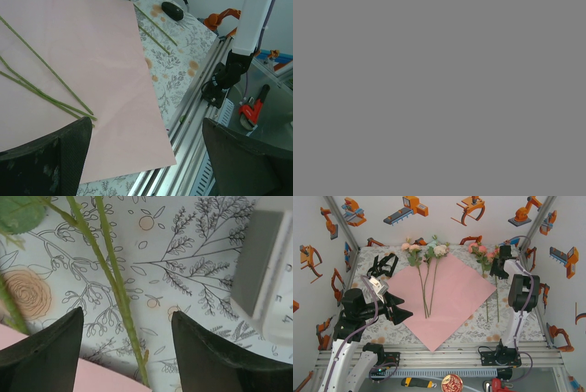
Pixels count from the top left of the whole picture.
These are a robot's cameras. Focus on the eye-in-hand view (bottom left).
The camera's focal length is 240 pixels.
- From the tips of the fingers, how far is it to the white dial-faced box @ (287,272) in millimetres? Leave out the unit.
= 94
